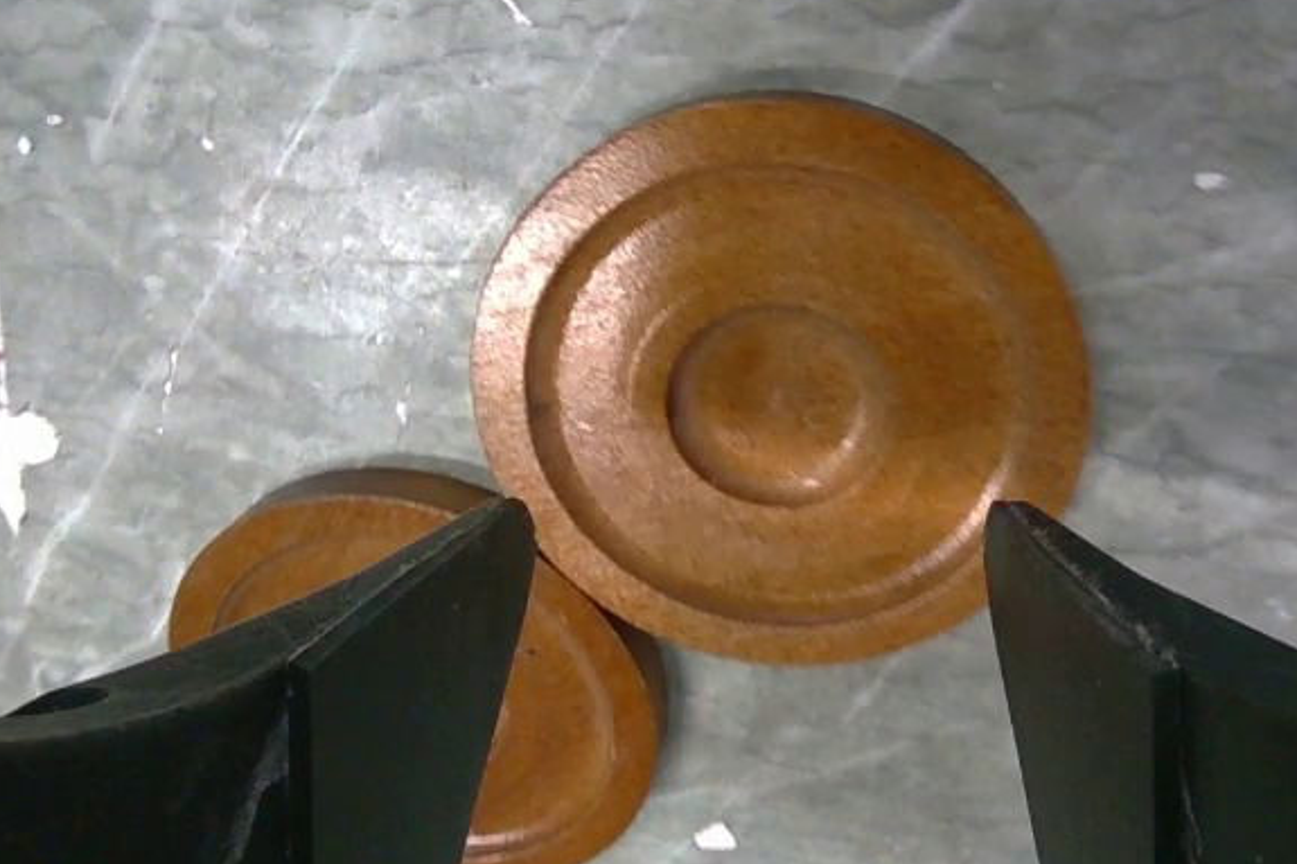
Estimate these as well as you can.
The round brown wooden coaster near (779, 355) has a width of 0.108 metres.
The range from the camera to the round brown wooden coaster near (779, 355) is 0.173 metres.
